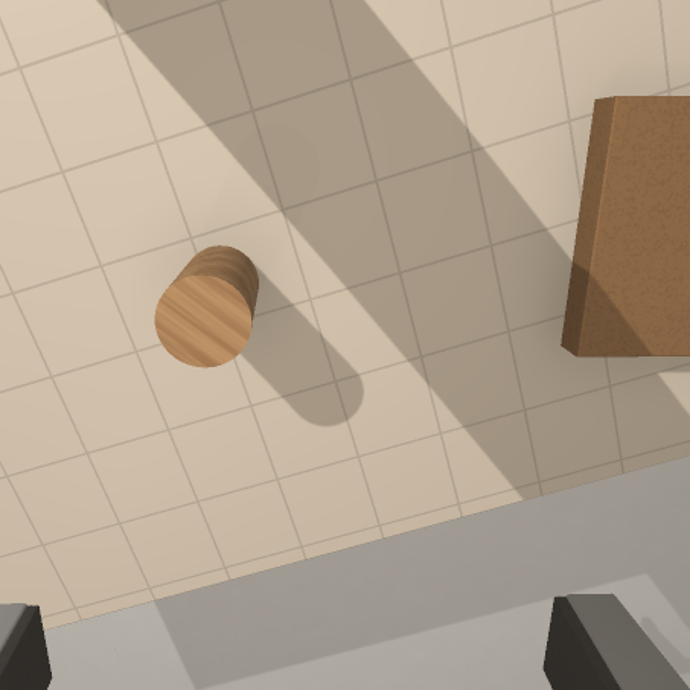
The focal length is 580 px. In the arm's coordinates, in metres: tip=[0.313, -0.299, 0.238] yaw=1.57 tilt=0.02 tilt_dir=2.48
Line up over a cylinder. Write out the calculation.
Cylinder: pixel (209, 308)
Spot straight below the gripper: (287, 288)
Gap right in the image ≈ -0.033 m
Gap up in the image ≈ 0.010 m (measured in the arm's xy plane; from this camera angle, the point appears below the landing spot)
Image right, in the arm's axes = (cos(yaw), sin(yaw)) = (cos(1.57), sin(1.57)) = (0.001, 1.000)
Image up, in the arm's axes = (-sin(yaw), cos(yaw)) = (-1.000, 0.001)
Move = gap right * image right + gap up * image up = -0.033 * (0.001, 1.000) + 0.010 * (-1.000, 0.001) = (-0.010, -0.033) m
Target = tip + move = (0.313, -0.299) + (-0.010, -0.033) = (0.303, -0.332) m
Length of the move = sqrt((-0.010)^2 + (-0.033)^2) = 0.034 m
Lined up before the move (within 0.02 m)? 0.034 >= 0.02, so no
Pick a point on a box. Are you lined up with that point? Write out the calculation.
Box: pixel (681, 229)
Spot straight below the gripper: (287, 288)
Gap right in the image ≈ 0.203 m
Gap up in the image ≈ 0.033 m
Image right, in the arm's axes = (cos(yaw), sin(yaw)) = (cos(1.57), sin(1.57)) = (0.001, 1.000)
Image up, in the arm's axes = (-sin(yaw), cos(yaw)) = (-1.000, 0.001)
Move = gap right * image right + gap up * image up = 0.203 * (0.001, 1.000) + 0.033 * (-1.000, 0.001) = (-0.033, 0.203) m
Target = tip + move = (0.313, -0.299) + (-0.033, 0.203) = (0.280, -0.096) m
Length of the move = sqrt((-0.033)^2 + 0.203^2) = 0.206 m
Lined up (within 0.02 m)? 0.206 >= 0.02, so no
